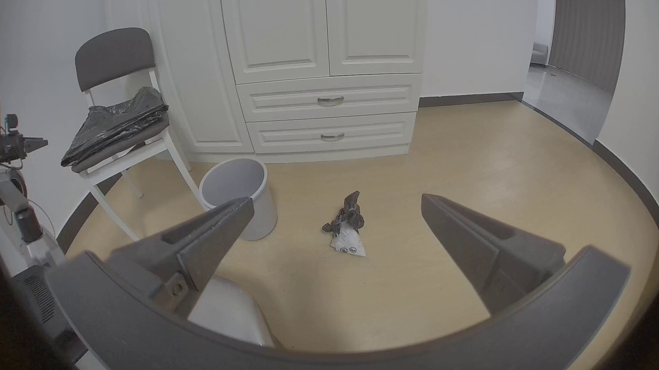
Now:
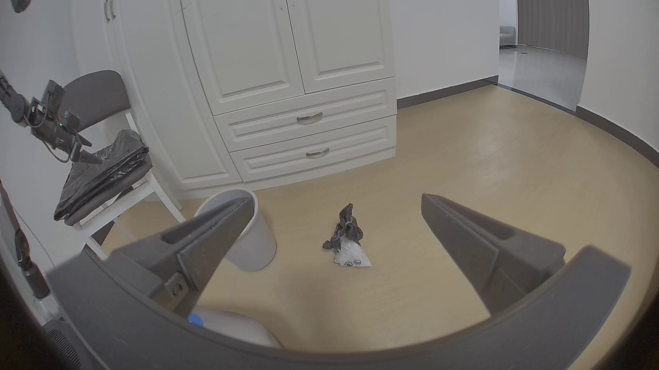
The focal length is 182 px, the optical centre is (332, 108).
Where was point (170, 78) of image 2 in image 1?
[198, 42]
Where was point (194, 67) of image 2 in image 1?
[223, 35]
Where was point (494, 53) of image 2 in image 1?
[523, 70]
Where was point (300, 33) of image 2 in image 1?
[334, 15]
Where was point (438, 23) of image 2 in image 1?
[472, 27]
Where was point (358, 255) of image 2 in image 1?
[354, 243]
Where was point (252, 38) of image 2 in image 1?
[285, 13]
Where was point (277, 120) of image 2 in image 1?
[298, 97]
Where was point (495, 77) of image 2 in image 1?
[520, 94]
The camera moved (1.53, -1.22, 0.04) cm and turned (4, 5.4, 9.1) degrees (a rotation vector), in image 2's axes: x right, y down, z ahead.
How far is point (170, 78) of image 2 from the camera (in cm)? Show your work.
Match in image 1: (198, 42)
Lens distortion: too large to triangulate
Depth ≈ 58.0 cm
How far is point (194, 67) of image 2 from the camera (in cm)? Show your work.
Match in image 1: (223, 35)
Lens distortion: too large to triangulate
Depth ≈ 59.3 cm
